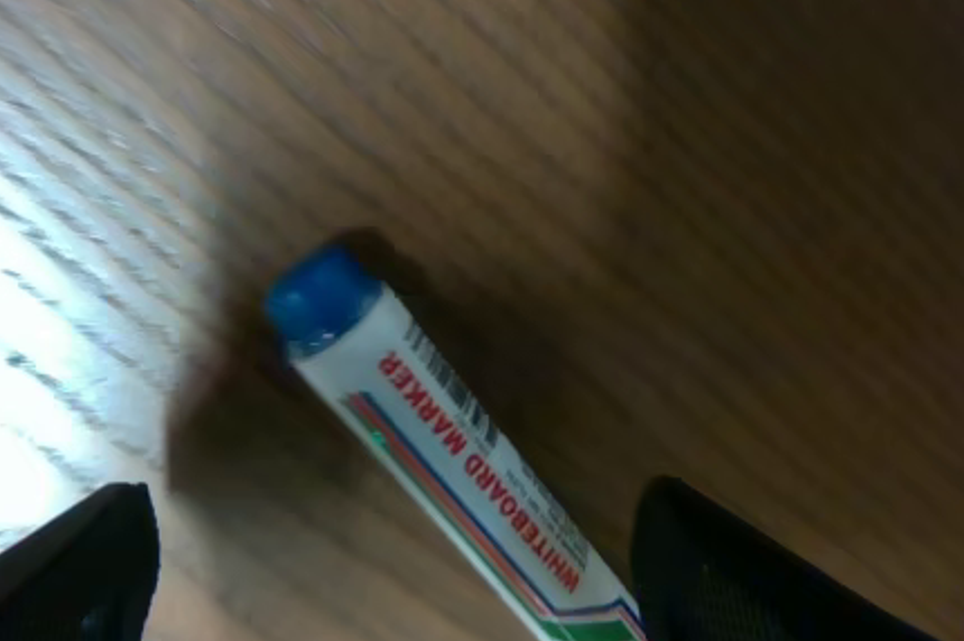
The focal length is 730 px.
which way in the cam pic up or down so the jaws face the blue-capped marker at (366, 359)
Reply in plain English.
Direction: up.

